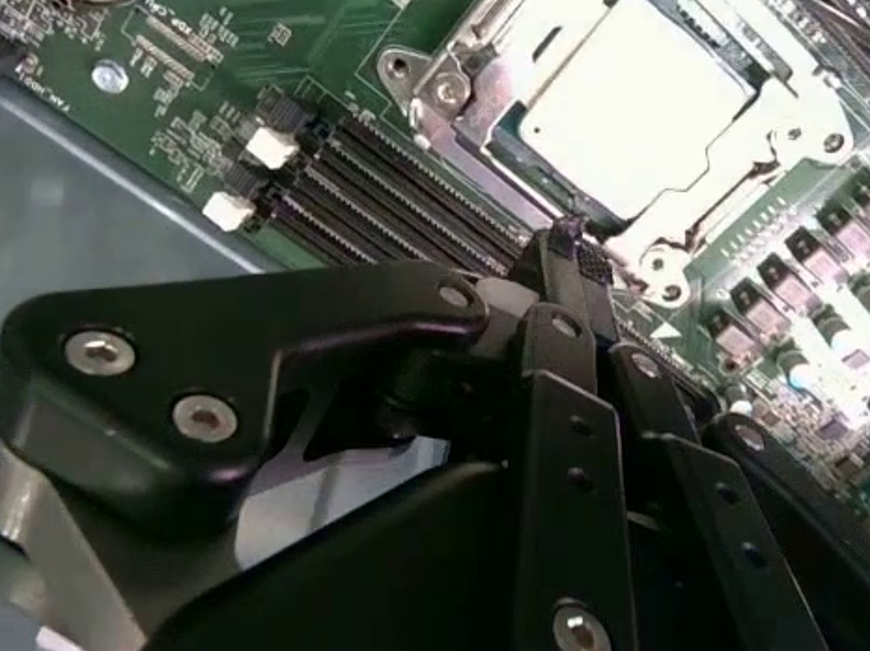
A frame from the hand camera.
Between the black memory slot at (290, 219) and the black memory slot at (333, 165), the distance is 1.9 centimetres.
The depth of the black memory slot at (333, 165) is 18.3 centimetres.
